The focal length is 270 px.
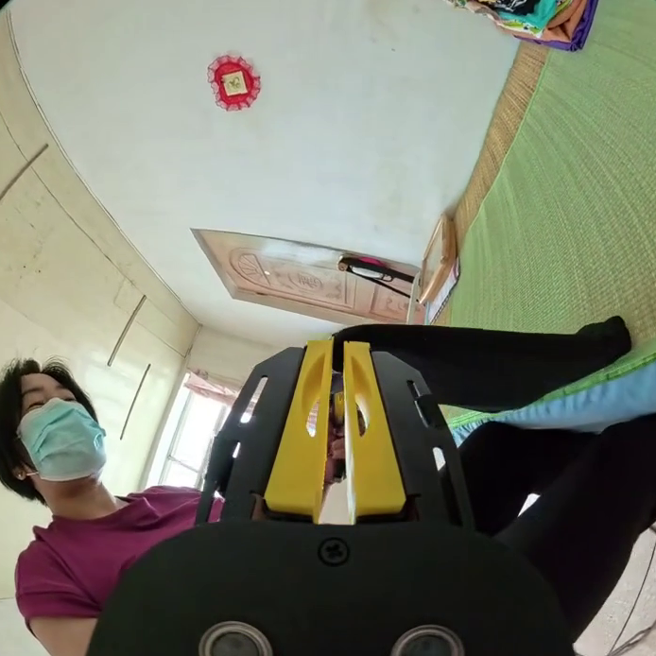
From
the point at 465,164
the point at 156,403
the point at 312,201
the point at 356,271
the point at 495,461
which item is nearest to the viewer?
the point at 495,461

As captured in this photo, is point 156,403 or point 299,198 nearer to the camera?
point 299,198

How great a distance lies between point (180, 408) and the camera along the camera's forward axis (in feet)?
13.048

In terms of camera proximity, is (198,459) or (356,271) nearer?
(356,271)

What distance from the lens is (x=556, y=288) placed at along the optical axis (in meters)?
0.407

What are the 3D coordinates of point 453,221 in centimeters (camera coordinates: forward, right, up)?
(129.0, 67.5, 58.9)

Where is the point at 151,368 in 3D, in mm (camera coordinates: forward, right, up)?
(3361, -2584, -545)

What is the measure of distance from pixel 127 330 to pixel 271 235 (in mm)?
2317

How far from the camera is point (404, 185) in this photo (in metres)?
1.261

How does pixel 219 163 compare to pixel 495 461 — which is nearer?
pixel 495 461

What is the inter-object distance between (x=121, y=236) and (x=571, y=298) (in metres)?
3.479

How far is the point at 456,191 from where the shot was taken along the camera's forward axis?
3.841 ft

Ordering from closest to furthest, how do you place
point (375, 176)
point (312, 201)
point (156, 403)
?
point (375, 176) → point (312, 201) → point (156, 403)

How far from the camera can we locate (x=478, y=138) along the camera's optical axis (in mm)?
888

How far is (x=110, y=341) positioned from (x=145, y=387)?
1.032 metres

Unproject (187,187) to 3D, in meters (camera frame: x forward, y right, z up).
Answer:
(1.650, -1.029, 1.038)

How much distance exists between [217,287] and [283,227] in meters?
1.485

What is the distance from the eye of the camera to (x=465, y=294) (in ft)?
3.198

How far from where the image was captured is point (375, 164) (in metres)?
1.203

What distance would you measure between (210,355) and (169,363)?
2.221 ft

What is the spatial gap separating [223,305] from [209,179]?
203.4cm

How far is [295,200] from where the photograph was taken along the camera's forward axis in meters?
1.588

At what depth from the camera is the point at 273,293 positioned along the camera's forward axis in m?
2.954
